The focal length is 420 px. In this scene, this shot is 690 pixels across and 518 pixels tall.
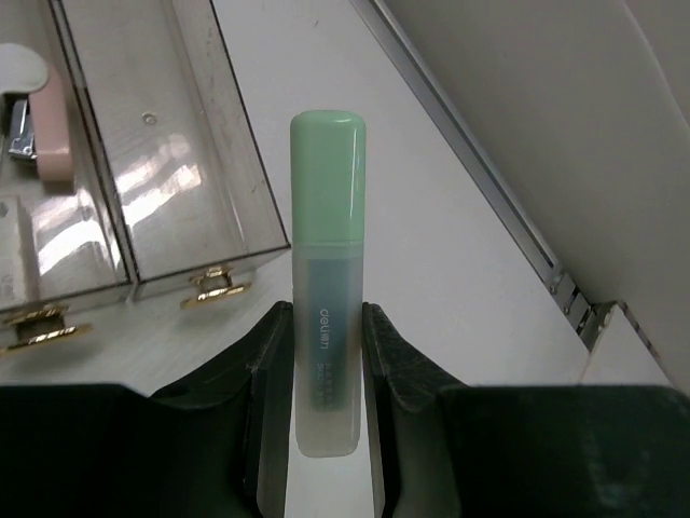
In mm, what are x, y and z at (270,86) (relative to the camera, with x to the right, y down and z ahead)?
(-59, -136, 320)

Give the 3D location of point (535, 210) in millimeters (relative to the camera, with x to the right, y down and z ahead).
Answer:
(212, -61, 476)

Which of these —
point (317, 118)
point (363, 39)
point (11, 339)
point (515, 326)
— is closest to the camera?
point (317, 118)

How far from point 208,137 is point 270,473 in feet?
0.811

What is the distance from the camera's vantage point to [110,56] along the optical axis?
261 mm

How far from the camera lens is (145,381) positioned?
0.781 ft

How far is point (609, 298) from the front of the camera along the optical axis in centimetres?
48.9

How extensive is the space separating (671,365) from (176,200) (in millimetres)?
566

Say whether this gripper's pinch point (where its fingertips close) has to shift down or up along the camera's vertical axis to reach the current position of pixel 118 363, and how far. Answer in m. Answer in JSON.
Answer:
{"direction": "down", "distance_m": 0.038}

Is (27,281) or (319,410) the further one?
(27,281)

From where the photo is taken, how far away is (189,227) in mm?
267

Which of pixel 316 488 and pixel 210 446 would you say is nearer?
pixel 210 446

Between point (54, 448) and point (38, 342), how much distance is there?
194 mm

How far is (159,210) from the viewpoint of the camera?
0.259 m

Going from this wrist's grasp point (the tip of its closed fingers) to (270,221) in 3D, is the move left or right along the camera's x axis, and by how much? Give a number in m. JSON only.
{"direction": "left", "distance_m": 0.039}

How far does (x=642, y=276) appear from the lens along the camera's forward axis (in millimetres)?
449

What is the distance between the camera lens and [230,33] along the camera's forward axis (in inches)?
12.30

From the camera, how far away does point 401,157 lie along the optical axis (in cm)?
37.5

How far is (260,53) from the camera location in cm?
32.2

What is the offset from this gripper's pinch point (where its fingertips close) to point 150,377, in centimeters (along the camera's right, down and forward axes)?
(-10.7, 4.8, 9.0)

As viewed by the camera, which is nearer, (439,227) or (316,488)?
(316,488)

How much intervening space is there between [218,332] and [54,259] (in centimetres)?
9.8

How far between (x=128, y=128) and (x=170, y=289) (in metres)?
0.106

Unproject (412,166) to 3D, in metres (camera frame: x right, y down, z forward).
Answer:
(0.058, -0.088, 0.379)

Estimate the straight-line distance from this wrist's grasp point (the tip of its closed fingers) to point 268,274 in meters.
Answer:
0.148

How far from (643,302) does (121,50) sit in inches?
21.50

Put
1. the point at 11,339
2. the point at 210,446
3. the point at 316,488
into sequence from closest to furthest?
the point at 210,446
the point at 11,339
the point at 316,488
